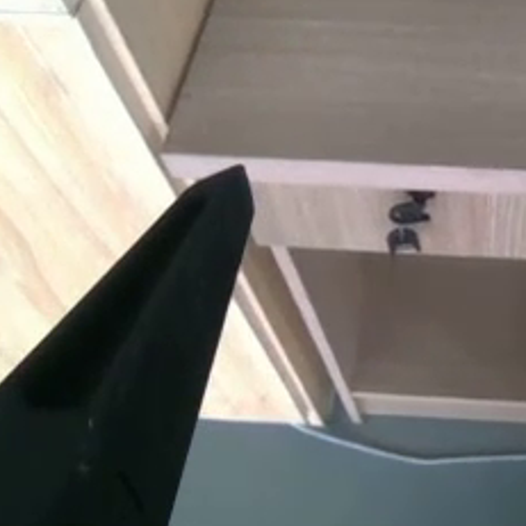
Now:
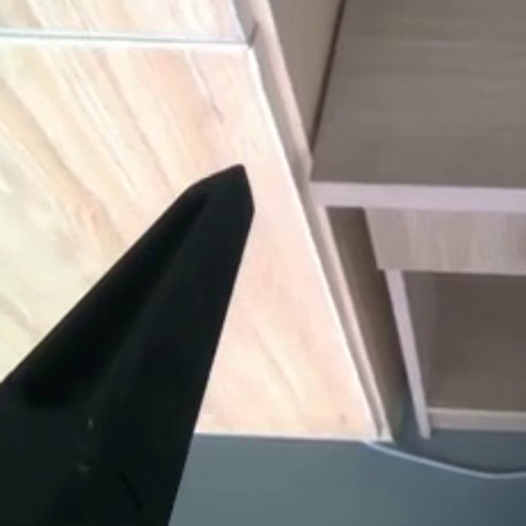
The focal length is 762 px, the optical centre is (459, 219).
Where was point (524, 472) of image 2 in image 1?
[452, 458]
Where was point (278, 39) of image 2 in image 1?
[109, 12]
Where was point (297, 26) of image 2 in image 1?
[142, 1]
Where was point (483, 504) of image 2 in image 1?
[410, 488]
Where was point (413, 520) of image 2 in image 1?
[339, 503]
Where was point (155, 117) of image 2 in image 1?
[2, 87]
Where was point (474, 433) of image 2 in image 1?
[405, 419]
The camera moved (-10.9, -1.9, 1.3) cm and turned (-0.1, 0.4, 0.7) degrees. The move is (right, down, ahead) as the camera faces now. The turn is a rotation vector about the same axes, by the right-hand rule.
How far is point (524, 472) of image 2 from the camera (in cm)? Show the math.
In image 1: (452, 458)
Lens distortion: small
With the camera's turn undone = (452, 458) rotated by (0.1, -0.4, -0.7) degrees = (450, 457)
Shift in x = 450 - 524 = -74 px
Pixels from centre = 450 - 459 = -9 px
Depth = (focal length * move right - pixels from centre * move ahead) / shift = (762 * (-10.9) - (-9) * 1.3) / (-74) = (-8305.8 - (-11.7)) / (-74) = -8294.1 / (-74) = 112.1 cm
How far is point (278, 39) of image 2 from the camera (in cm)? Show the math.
In image 1: (109, 12)
Lens distortion: small
With the camera's turn undone = (109, 12) rotated by (0.1, -0.4, -0.7) degrees = (100, 14)
Shift in x = 100 - 278 = -178 px
Pixels from centre = 100 - 459 = -359 px
Depth = (focal length * move right - pixels from centre * move ahead) / shift = (762 * (-10.9) - (-359) * 1.3) / (-178) = (-8305.8 - (-466.7)) / (-178) = -7839.1 / (-178) = 44.0 cm
